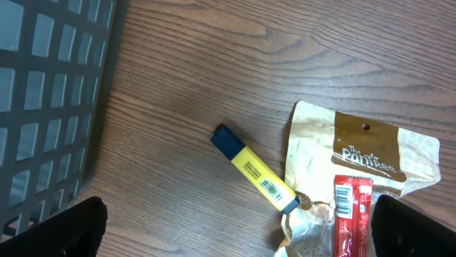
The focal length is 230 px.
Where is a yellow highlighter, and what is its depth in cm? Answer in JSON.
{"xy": [273, 188], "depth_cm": 25.5}
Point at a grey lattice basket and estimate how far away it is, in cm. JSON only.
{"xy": [60, 33], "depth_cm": 16.0}
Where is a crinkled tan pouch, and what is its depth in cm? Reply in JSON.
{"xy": [343, 143], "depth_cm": 23.1}
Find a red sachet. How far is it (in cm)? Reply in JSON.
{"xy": [353, 188], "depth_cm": 23.1}
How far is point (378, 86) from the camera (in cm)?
24.7
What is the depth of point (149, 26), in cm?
25.9
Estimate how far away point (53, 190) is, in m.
0.202
